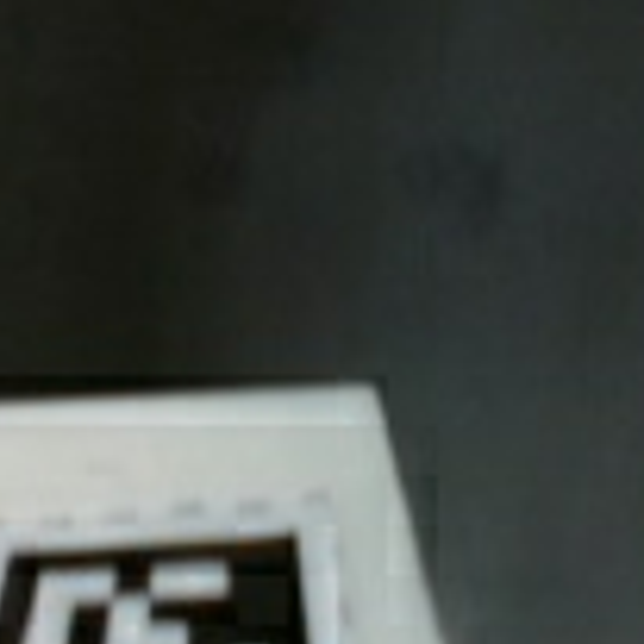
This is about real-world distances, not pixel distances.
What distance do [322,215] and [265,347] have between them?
1.3cm

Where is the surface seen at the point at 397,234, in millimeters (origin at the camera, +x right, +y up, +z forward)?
(10, 7, 134)

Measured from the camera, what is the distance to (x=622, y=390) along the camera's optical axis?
14.1 centimetres

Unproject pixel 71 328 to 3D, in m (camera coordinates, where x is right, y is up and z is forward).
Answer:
(-0.034, 0.000, 0.131)

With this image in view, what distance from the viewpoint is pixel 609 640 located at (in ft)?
0.483

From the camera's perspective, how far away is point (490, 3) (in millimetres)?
130

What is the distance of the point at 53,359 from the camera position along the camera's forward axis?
0.132 metres

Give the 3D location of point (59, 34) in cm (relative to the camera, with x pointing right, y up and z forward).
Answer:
(-3.3, 2.1, 12.5)

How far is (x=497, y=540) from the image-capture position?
14.3 centimetres

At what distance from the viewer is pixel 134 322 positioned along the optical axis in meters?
0.132

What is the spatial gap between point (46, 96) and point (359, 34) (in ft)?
0.133

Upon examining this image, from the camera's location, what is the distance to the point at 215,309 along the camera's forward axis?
13.3 centimetres

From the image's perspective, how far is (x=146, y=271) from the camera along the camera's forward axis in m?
0.131

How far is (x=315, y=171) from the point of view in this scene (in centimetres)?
13.1

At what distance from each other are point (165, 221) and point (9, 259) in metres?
0.021
